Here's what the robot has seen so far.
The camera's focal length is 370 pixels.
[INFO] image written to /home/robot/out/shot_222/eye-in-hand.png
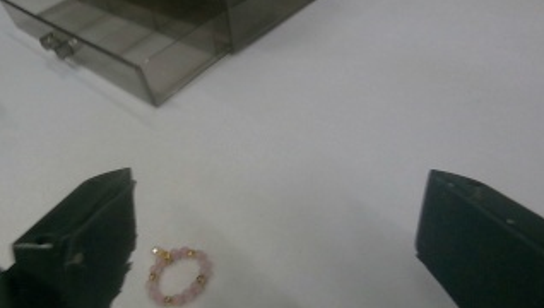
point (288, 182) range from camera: 190 mm
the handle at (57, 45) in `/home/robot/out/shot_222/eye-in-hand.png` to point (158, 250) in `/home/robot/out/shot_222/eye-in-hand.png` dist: 205 mm
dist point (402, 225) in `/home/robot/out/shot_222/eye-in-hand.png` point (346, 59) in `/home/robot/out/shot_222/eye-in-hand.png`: 136 mm
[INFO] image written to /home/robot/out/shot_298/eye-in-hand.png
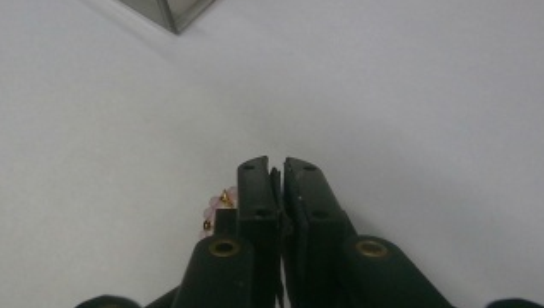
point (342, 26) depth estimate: 193 mm
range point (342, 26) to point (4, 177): 174 mm
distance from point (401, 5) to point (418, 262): 132 mm
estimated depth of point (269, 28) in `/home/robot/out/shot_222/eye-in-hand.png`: 295 mm
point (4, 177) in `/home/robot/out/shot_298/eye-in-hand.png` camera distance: 151 mm
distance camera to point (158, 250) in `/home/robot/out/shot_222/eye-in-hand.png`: 165 mm
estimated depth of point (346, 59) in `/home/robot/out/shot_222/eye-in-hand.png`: 264 mm
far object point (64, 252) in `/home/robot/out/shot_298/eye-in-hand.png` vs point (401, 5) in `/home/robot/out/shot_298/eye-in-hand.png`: point (401, 5) in `/home/robot/out/shot_298/eye-in-hand.png`
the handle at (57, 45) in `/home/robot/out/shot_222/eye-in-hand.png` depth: 277 mm
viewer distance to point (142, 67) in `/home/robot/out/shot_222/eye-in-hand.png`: 222 mm
